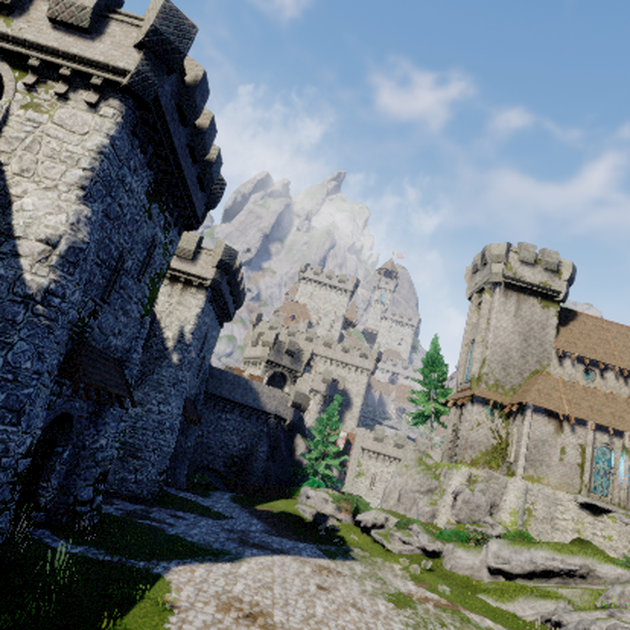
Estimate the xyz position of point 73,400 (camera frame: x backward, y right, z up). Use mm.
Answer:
(-17796, -8671, -3061)

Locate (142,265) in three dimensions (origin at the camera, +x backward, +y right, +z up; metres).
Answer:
(-20.13, -7.12, 2.08)

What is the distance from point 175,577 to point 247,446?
34.9m

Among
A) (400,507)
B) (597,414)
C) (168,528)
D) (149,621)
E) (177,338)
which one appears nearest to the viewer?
(149,621)

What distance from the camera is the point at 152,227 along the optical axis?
20.1 meters

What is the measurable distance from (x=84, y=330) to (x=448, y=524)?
102 ft

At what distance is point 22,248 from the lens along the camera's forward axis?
13.2 m

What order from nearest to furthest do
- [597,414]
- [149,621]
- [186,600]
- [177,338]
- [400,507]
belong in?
[149,621], [186,600], [177,338], [597,414], [400,507]

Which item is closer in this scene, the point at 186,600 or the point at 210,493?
the point at 186,600

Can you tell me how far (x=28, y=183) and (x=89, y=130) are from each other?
2391 millimetres

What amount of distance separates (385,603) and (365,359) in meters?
58.0

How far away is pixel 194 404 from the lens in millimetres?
39180

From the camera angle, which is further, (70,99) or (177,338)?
(177,338)

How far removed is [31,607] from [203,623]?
13.2ft

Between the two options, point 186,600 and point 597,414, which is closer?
point 186,600

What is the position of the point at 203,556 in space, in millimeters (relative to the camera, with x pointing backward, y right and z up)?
(-20006, -4455, -9612)

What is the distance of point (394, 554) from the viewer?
3014 cm

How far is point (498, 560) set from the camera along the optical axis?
26792 mm

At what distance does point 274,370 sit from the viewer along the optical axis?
188 feet

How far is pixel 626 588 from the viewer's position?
22246 mm

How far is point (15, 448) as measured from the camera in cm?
1271

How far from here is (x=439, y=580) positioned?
2662 centimetres

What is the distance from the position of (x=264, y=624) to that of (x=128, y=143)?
1498 centimetres
